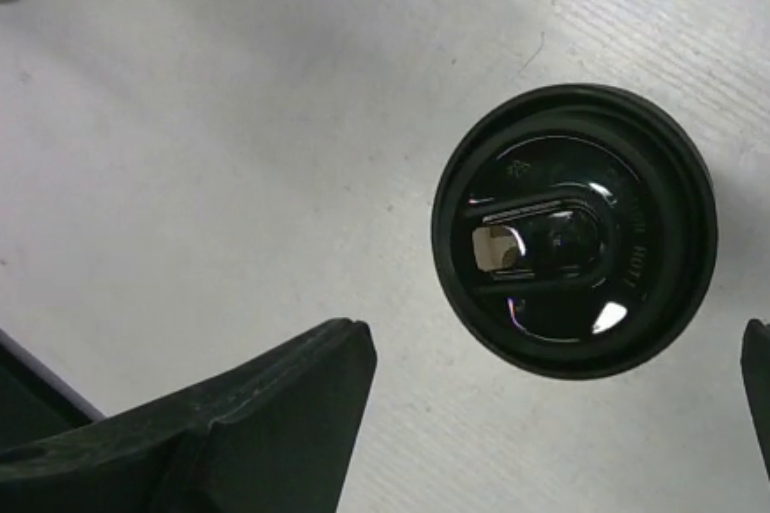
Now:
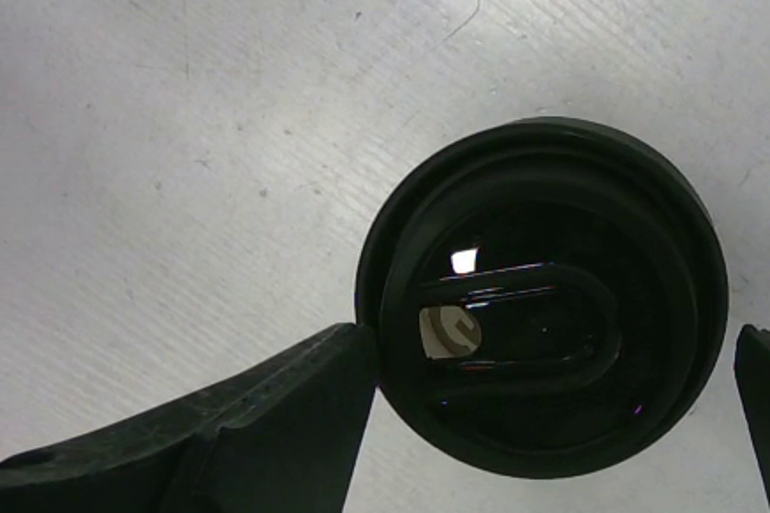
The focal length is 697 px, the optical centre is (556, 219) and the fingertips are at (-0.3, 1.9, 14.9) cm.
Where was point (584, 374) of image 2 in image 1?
[588, 277]
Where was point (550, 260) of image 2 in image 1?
[562, 183]
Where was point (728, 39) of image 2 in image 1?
[750, 40]
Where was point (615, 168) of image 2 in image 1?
[619, 117]
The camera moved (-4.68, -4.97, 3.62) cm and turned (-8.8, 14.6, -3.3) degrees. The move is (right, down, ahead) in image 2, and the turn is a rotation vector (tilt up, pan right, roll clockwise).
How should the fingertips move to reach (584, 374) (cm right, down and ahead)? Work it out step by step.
Same point in image 1: (588, 277)
Lens distortion: small
Without the rotation = (588, 277) rotated by (8.8, -14.6, 3.3) degrees = (408, 166)
Disparity in y = 166 - 374 = -208 px
Pixels from centre = 166 - 219 = -53 px
Depth = (focal length * move down - pixels from centre * move ahead) / disparity = (697 * (-4.97) - (-53) * 3.62) / (-208) = (-3464.09 - (-191.86)) / (-208) = -3272.23 / (-208) = 15.7 cm
Right of the camera = (x - centre x) * depth / focal length = (584 - 556) * 15.7 / 697 = 0.6 cm
Down from the camera = (y - centre y) * depth / focal length = (374 - 219) * 15.7 / 697 = 3.5 cm
From the fingertips = (right, down, depth) - fingertips = (0.6, 3.5, 15.7) - (-0.3, 1.9, 14.9) = (0.9, 1.6, 0.8) cm
Is that point where the fingertips would close? maybe
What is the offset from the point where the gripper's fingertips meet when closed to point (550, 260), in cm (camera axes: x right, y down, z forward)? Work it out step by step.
Same point in image 1: (562, 183)
Lens distortion: small
Without the rotation = (562, 183) rotated by (8.8, -14.6, 3.3) degrees = (384, 66)
Disparity in y = 66 - 260 = -194 px
Pixels from centre = 66 - 219 = -153 px
Depth = (focal length * move down - pixels from centre * move ahead) / disparity = (697 * (-4.97) - (-153) * 3.62) / (-194) = (-3464.09 - (-553.86)) / (-194) = -2910.23 / (-194) = 15.0 cm
Right of the camera = (x - centre x) * depth / focal length = (550 - 556) * 15.0 / 697 = -0.1 cm
Down from the camera = (y - centre y) * depth / focal length = (260 - 219) * 15.0 / 697 = 0.9 cm
From the fingertips = (right, down, depth) - fingertips = (-0.1, 0.9, 15.0) - (-0.3, 1.9, 14.9) = (0.2, -1.0, 0.1) cm
Is that point where the fingertips would close? maybe
